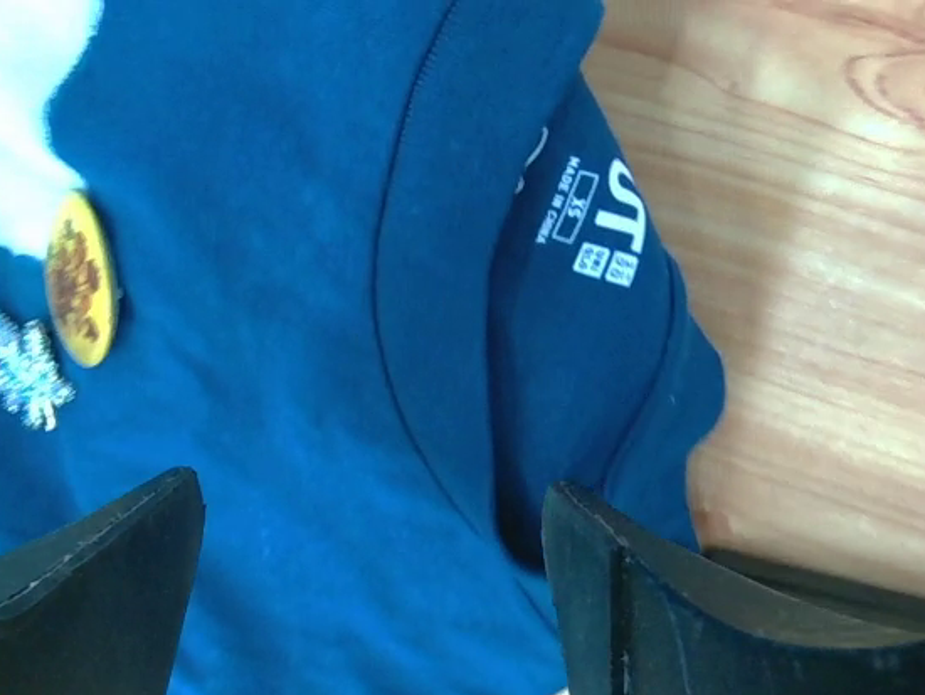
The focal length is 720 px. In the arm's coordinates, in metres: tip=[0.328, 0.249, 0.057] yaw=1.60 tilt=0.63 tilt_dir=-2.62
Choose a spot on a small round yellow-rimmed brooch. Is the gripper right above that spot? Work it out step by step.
Small round yellow-rimmed brooch: at (81, 285)
Spot straight below the gripper: (404, 447)
Offset right in the image: about -0.084 m
Offset up in the image: about 0.034 m
Image right, in the arm's axes = (cos(yaw), sin(yaw)) = (cos(1.60), sin(1.60)) = (-0.029, 1.000)
Image up, in the arm's axes = (-sin(yaw), cos(yaw)) = (-1.000, -0.029)
Move = offset right * image right + offset up * image up = -0.084 * (-0.029, 1.000) + 0.034 * (-1.000, -0.029) = (-0.032, -0.085) m
New position = tip + move = (0.328, 0.249) + (-0.032, -0.085) = (0.296, 0.164) m
Length of the move = sqrt((-0.032)^2 + (-0.085)^2) = 0.091 m
Lined up (within 0.02 m)? 0.091 >= 0.02, so no
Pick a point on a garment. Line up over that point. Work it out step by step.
Garment: at (412, 345)
Spot straight below the gripper: (404, 447)
Offset right in the image: about 0.005 m
Offset up in the image: about 0.026 m
Image right, in the arm's axes = (cos(yaw), sin(yaw)) = (cos(1.60), sin(1.60)) = (-0.029, 1.000)
Image up, in the arm's axes = (-sin(yaw), cos(yaw)) = (-1.000, -0.029)
Move = offset right * image right + offset up * image up = 0.005 * (-0.029, 1.000) + 0.026 * (-1.000, -0.029) = (-0.026, 0.004) m
New position = tip + move = (0.328, 0.249) + (-0.026, 0.004) = (0.302, 0.253) m
Length of the move = sqrt((-0.026)^2 + 0.004^2) = 0.026 m
Already lined up (within 0.02 m)? 0.026 >= 0.02, so no
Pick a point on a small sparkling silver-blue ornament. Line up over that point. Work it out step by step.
Small sparkling silver-blue ornament: at (21, 377)
Spot straight below the gripper: (404, 447)
Offset right in the image: about -0.127 m
Offset up in the image: about 0.002 m
Image right, in the arm's axes = (cos(yaw), sin(yaw)) = (cos(1.60), sin(1.60)) = (-0.029, 1.000)
Image up, in the arm's axes = (-sin(yaw), cos(yaw)) = (-1.000, -0.029)
Move = offset right * image right + offset up * image up = -0.127 * (-0.029, 1.000) + 0.002 * (-1.000, -0.029) = (0.002, -0.127) m
New position = tip + move = (0.328, 0.249) + (0.002, -0.127) = (0.330, 0.122) m
Length of the move = sqrt(0.002^2 + (-0.127)^2) = 0.127 m
Already lined up (within 0.02 m)? 0.127 >= 0.02, so no
